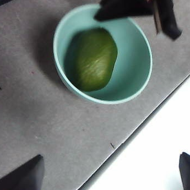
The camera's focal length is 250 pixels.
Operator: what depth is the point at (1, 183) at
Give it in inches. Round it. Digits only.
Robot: 4
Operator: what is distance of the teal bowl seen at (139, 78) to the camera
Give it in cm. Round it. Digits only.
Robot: 32
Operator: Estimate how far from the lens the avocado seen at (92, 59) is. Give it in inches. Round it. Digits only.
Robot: 12
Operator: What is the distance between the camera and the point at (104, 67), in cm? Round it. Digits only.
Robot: 30
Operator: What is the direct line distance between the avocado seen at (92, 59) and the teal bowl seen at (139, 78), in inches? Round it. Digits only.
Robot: 3
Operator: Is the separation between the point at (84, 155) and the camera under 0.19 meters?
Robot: no
